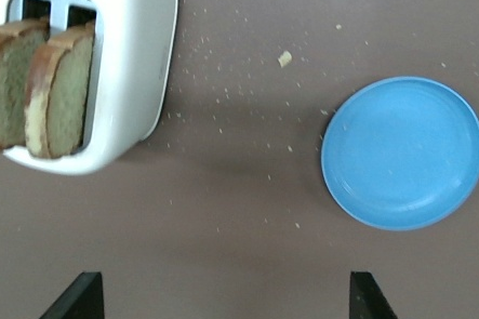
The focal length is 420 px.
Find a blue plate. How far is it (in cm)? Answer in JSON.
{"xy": [403, 144], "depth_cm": 53.4}
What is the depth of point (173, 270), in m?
0.60
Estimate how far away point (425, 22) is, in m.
0.50
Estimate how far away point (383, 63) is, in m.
0.52
